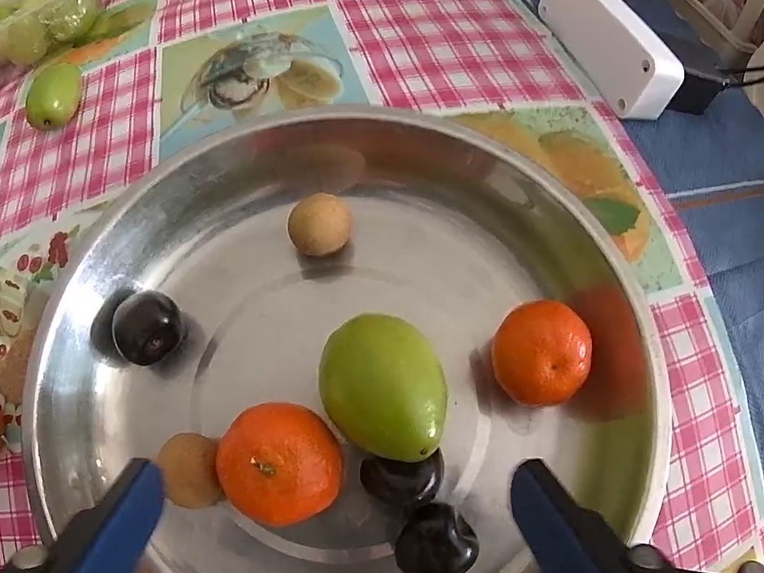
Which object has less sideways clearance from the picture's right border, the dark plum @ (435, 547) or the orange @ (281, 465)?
the dark plum

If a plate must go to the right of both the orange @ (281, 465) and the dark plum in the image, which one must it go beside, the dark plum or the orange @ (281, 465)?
the dark plum

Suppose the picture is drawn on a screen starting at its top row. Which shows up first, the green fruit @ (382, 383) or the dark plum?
the green fruit

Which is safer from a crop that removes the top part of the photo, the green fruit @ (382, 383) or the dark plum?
the dark plum

